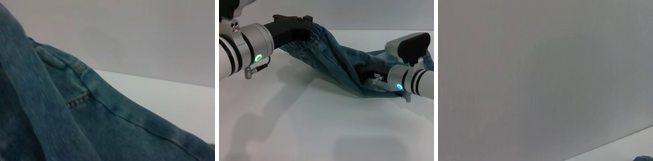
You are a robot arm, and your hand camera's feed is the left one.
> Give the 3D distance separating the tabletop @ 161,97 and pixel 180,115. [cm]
approx. 5.4 cm
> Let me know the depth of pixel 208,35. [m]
approx. 0.306 m
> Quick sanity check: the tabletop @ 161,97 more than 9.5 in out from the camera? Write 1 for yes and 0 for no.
1
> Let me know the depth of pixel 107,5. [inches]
approx. 13.9 in
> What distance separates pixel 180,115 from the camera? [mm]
approx. 305 mm
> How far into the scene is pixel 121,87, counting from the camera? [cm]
approx. 39.3 cm
